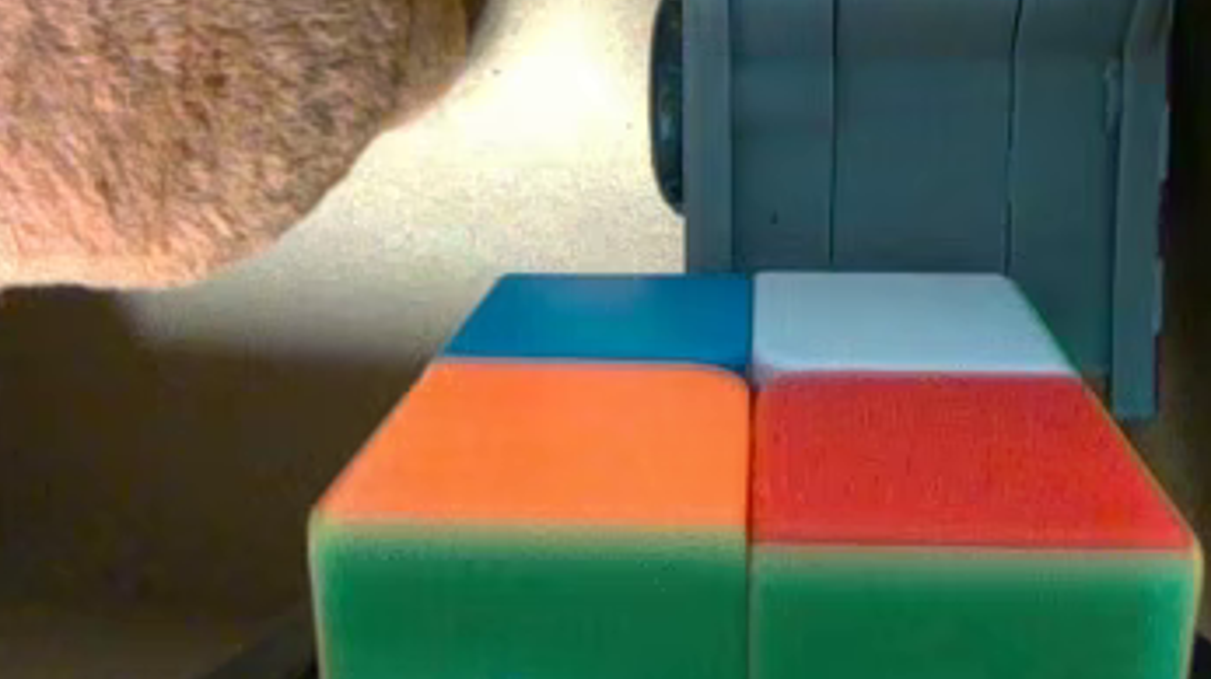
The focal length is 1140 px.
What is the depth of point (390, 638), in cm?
6.5
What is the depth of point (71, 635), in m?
0.181
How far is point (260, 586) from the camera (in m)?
0.192
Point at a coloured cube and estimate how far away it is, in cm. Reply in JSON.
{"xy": [530, 516], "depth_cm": 6.4}
